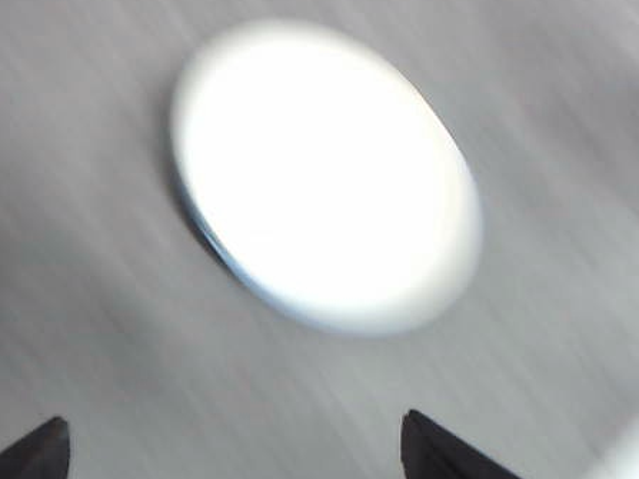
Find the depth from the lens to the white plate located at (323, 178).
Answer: ~44 centimetres
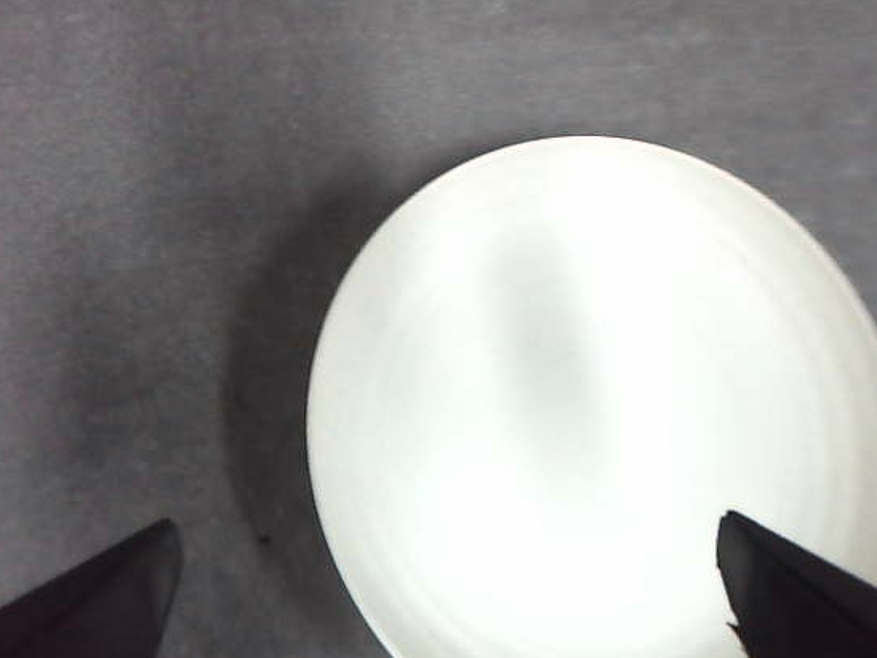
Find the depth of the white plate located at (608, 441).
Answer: ~26 centimetres
